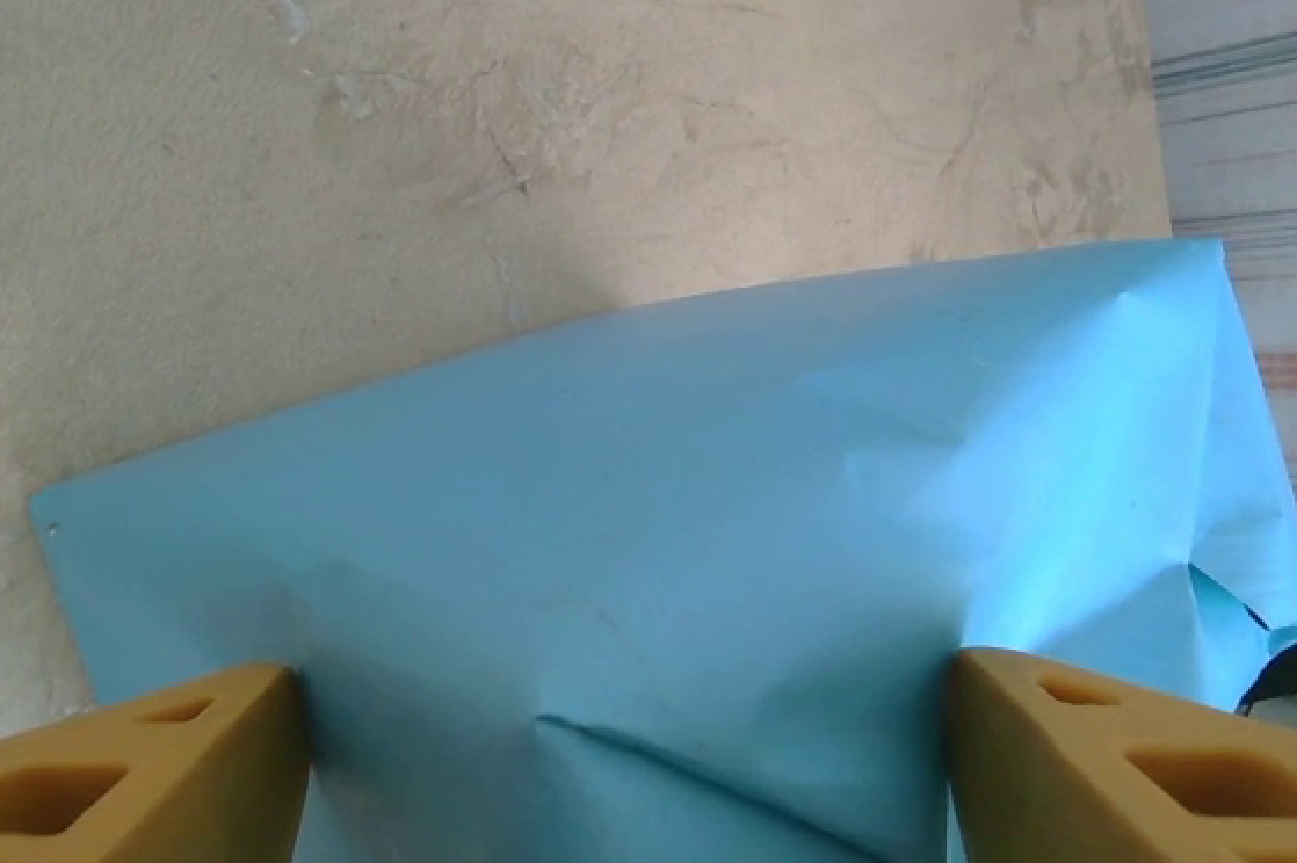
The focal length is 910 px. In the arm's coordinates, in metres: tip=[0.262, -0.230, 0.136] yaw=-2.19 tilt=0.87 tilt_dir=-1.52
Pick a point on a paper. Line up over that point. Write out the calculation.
Paper: pixel (734, 537)
Spot straight below the gripper: (615, 695)
Error right in the image ≈ 0.004 m
Error up in the image ≈ 0.018 m
Image right, in the arm's axes = (cos(yaw), sin(yaw)) = (cos(-2.19), sin(-2.19)) = (-0.580, -0.814)
Image up, in the arm's axes = (-sin(yaw), cos(yaw)) = (0.814, -0.580)
Move = error right * image right + error up * image up = 0.004 * (-0.580, -0.814) + 0.018 * (0.814, -0.580) = (0.012, -0.014) m
New position = tip + move = (0.262, -0.230) + (0.012, -0.014) = (0.274, -0.244) m
Length of the move = sqrt(0.012^2 + (-0.014)^2) = 0.018 m
Lined up already (within 0.02 m)? 0.018 < 0.02, so yes
